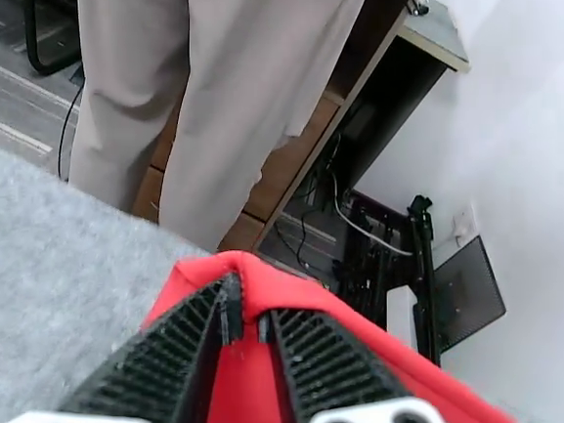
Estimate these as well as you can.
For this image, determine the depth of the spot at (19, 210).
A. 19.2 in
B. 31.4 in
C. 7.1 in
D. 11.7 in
D
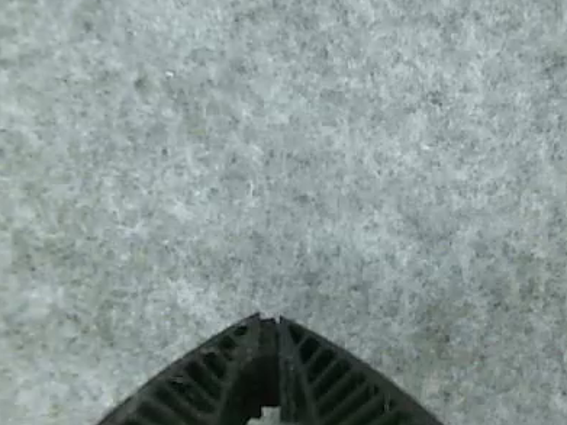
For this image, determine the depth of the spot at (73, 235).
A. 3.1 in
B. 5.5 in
B
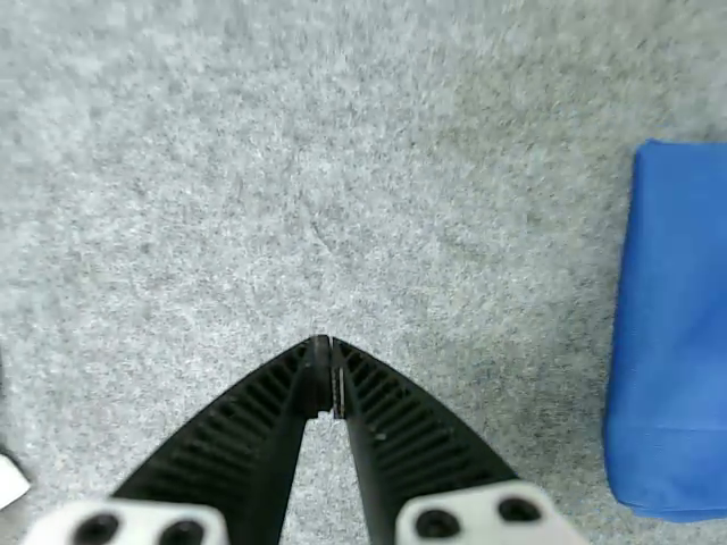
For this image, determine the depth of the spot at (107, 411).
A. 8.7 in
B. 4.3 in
A
